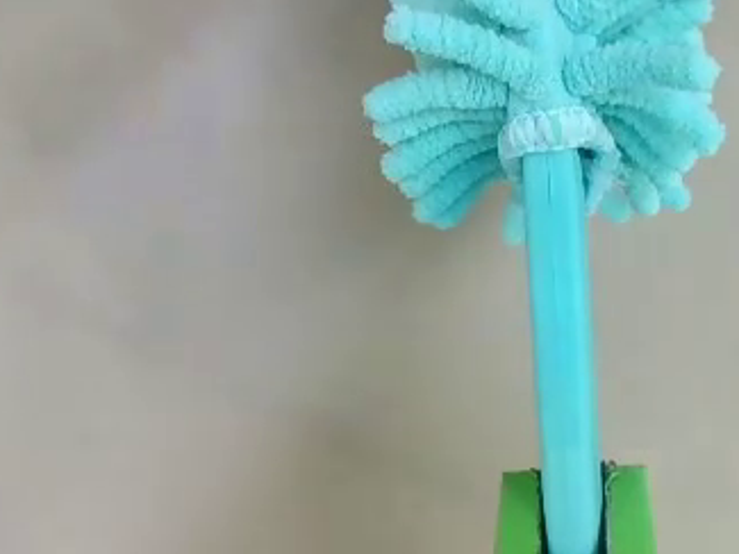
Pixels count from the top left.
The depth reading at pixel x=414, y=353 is 30.7 cm.
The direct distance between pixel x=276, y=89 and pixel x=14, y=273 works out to 12.1 cm.
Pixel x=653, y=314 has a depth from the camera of 31.2 cm.
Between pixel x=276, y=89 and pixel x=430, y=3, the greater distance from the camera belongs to pixel x=276, y=89.
